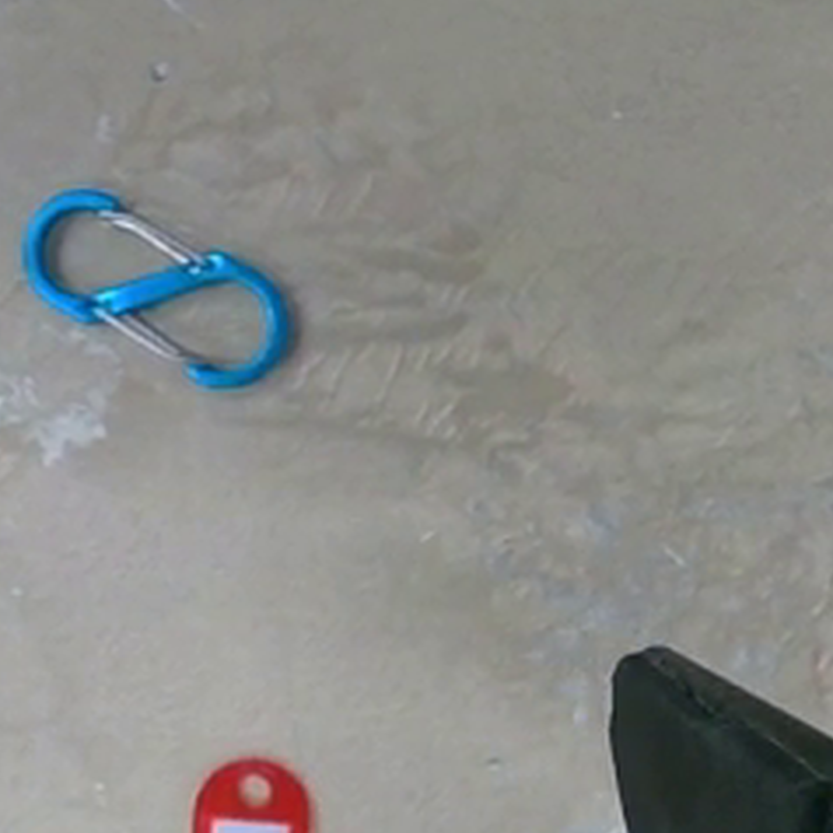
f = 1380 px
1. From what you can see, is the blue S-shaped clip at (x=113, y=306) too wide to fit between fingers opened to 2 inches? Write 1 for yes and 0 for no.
0
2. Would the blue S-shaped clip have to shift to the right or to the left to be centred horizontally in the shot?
right
